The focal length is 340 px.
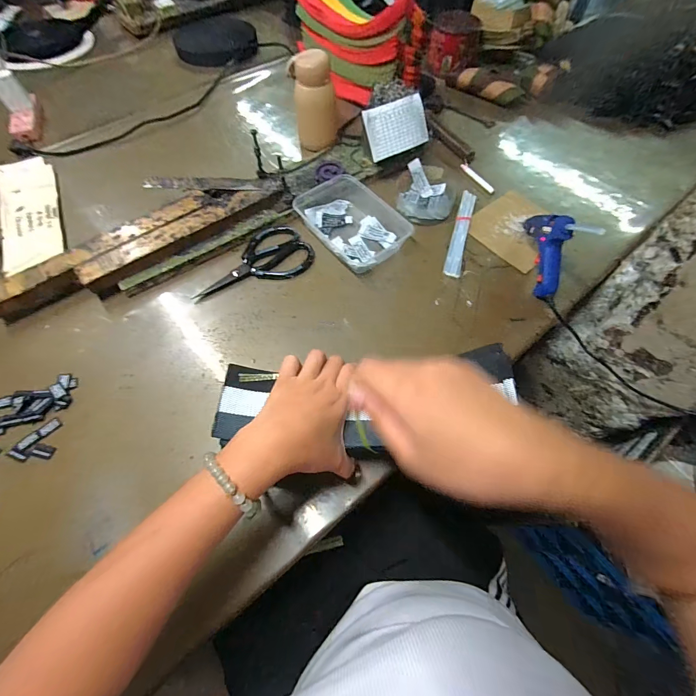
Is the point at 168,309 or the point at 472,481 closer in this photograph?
the point at 472,481

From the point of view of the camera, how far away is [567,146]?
671 mm

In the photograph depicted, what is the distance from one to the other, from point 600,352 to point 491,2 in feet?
2.799

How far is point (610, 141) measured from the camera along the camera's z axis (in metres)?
0.682

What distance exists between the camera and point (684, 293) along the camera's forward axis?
0.396 meters

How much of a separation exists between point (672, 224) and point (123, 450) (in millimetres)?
687

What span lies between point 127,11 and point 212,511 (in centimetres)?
129.3

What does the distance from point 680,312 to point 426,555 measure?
1.434 ft

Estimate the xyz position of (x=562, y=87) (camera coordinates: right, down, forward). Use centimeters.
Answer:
(46.4, -56.5, 72.9)

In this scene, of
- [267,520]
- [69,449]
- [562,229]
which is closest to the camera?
[267,520]

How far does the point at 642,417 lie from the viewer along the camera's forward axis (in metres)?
0.547

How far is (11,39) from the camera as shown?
801mm

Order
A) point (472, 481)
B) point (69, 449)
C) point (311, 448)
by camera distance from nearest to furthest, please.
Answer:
point (472, 481) → point (311, 448) → point (69, 449)

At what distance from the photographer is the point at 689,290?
39.0cm

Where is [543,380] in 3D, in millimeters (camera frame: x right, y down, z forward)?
(385, 64, 665)

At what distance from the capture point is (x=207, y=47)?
0.859m

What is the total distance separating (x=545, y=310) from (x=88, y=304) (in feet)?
2.133

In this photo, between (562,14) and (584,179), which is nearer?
(584,179)

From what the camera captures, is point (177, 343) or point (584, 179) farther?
point (584, 179)

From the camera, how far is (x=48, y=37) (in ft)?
2.804

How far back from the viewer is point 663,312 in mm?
425

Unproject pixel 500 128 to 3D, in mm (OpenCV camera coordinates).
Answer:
(313, -450, 690)

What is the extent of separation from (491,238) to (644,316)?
9.14 inches
